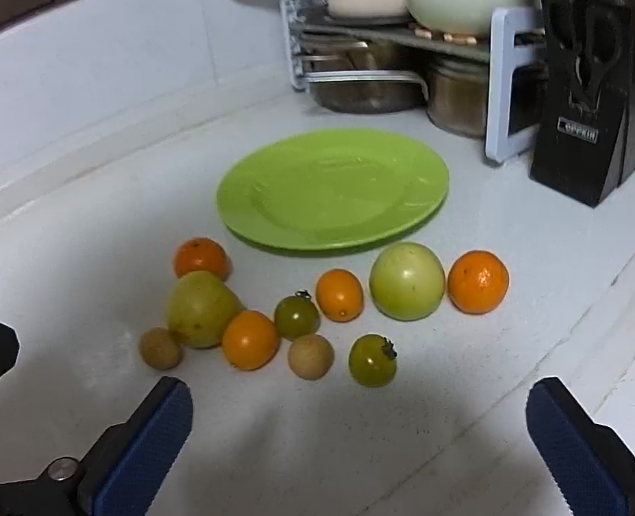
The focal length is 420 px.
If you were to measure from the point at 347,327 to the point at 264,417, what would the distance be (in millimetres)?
82

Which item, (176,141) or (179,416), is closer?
(179,416)

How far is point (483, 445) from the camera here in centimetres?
19.7

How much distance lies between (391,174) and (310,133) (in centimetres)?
12.2

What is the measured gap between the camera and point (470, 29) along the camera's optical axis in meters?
0.365

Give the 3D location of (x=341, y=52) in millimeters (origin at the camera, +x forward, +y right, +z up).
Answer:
(507, 27, 269)

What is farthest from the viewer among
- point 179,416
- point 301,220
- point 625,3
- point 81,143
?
point 81,143

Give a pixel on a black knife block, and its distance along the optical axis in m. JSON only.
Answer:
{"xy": [586, 87], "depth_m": 0.296}

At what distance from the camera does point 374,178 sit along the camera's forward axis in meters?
0.412

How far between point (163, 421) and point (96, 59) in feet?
1.915

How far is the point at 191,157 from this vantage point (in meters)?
0.529

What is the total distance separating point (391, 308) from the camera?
26.5 centimetres

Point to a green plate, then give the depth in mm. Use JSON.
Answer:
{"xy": [333, 187], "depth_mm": 409}

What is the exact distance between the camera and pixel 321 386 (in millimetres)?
244

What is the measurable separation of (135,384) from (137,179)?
32.6 centimetres

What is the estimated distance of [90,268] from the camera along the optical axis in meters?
0.370

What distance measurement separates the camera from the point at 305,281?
318 mm

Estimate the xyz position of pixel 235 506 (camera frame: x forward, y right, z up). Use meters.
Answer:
(0.190, -0.045, -0.128)

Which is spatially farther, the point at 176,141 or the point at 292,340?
the point at 176,141
